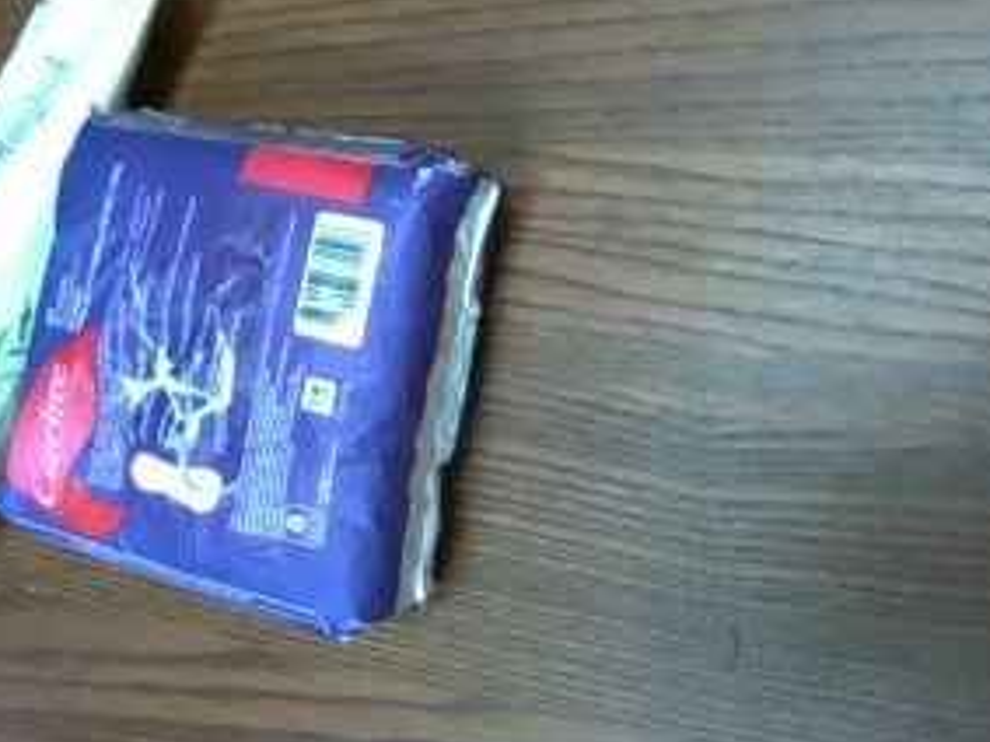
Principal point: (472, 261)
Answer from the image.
Q1. With the camera at the origin and axes x right, y down, z forward, what are the coordinates of the purple pack in inches?
A1. (-2.2, 0.2, 11.8)

